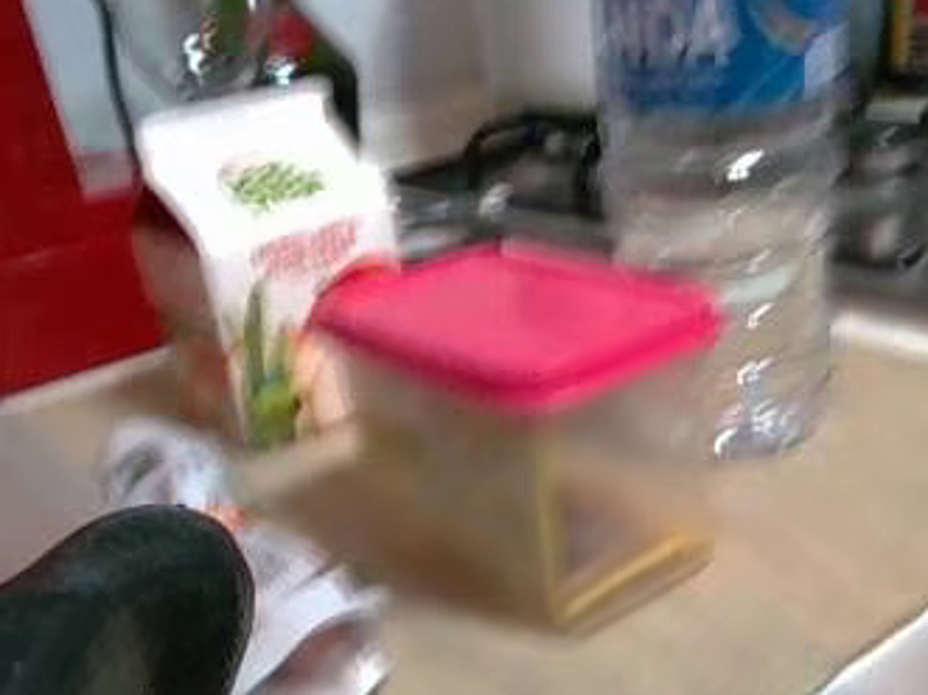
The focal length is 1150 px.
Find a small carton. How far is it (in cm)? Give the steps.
Position in the image: (262, 208)
Edge pixels: (148, 295), (394, 238)
Size in pixels = √((394 − 148)² + (295 − 238)²) = 253 px
True size ≈ 8.7 cm
Distance from the camera = focal length × true size ÷ size in pixels = 1150 × 8.7 ÷ 253 = 39.5 cm
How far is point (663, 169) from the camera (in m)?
0.29
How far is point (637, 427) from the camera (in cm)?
25.3
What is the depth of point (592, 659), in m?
0.26
